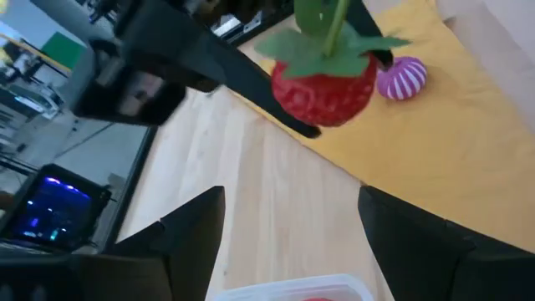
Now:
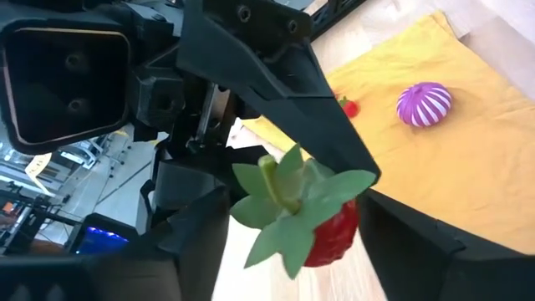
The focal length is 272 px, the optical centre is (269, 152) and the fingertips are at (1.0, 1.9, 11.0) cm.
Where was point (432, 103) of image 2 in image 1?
[408, 76]
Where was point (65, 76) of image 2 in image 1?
out of view
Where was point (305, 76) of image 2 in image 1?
out of view
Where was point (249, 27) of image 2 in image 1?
out of view
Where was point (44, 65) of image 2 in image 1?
out of view
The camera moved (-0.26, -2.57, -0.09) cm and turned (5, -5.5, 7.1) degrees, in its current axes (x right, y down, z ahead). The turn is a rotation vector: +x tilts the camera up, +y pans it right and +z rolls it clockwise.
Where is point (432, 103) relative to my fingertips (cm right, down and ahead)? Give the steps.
Same point in image 1: (408, 76)
Lens distortion: small
Corrected for the turn = (408, 76) rotated by (-5, 5.5, -7.1) degrees = (429, 79)
Parallax in y = 79 - 103 = -24 px
Pixels from centre = 79 - 152 = -73 px
Depth = (focal length * move down - pixels from centre * move ahead) / parallax = (272 * (-2.57) - (-73) * (-0.09)) / (-24) = (-699.04 - 6.57) / (-24) = -705.61 / (-24) = 29.4 cm
Right of the camera: about 17.9 cm
Down from the camera: about -5.4 cm
From the fingertips = (right, down, depth) - fingertips = (17.9, -5.4, 29.4) - (1.0, 1.9, 11.0) = (16.9, -7.3, 18.4) cm
Between the fingers? no
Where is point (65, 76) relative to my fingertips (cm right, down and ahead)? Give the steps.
Same point in image 1: out of view, so can't triangulate
Depth by eye: about 9.8 cm
Right of the camera = (x - centre x) * depth / focal length = (65 - 269) * 9.8 / 272 = -7.4 cm
Down from the camera = (y - centre y) * depth / focal length = (76 - 152) * 9.8 / 272 = -2.7 cm
From the fingertips = (right, down, depth) - fingertips = (-7.4, -2.7, 9.8) - (1.0, 1.9, 11.0) = (-8.4, -4.6, -1.2) cm
Between the fingers? no
